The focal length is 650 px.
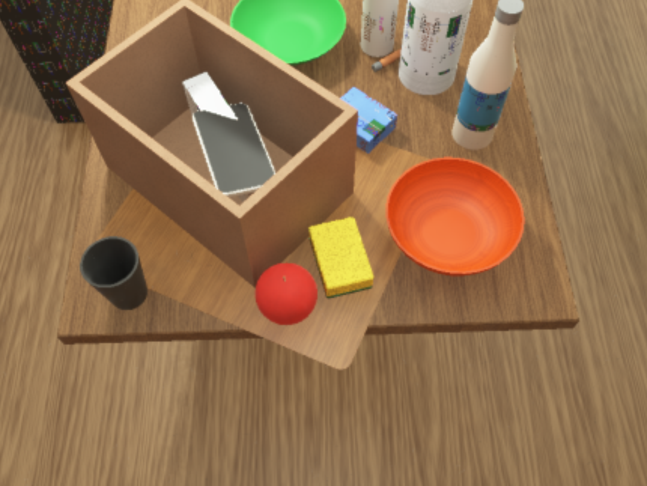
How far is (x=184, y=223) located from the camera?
2.862 ft

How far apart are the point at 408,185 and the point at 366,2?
0.293 m

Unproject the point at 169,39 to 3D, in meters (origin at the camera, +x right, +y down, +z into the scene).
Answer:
(-0.207, -0.272, 0.886)

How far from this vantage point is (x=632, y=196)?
180.5 cm

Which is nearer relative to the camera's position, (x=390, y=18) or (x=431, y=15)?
(x=431, y=15)

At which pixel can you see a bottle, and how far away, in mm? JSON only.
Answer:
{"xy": [488, 78], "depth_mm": 844}

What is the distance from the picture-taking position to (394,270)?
34.00 inches

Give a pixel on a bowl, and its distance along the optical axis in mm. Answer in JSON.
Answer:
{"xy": [291, 20], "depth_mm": 1096}

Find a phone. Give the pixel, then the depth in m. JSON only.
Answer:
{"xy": [233, 151], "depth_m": 0.834}

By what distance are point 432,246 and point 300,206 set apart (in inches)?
7.62

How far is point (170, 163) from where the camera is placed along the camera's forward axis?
0.742 m

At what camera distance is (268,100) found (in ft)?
2.915

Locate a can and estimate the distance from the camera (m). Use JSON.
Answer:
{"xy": [379, 9], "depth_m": 0.973}

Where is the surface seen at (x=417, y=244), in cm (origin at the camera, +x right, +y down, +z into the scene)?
(12.6, 0.2, 87.6)

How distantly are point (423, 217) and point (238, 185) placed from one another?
264mm

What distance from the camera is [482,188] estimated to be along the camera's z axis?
0.899 m

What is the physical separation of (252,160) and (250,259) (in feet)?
0.427

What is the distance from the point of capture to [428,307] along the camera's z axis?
0.836 metres

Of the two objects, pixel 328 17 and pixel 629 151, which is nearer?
pixel 328 17

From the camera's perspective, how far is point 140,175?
858 millimetres

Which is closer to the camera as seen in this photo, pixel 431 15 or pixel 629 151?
pixel 431 15
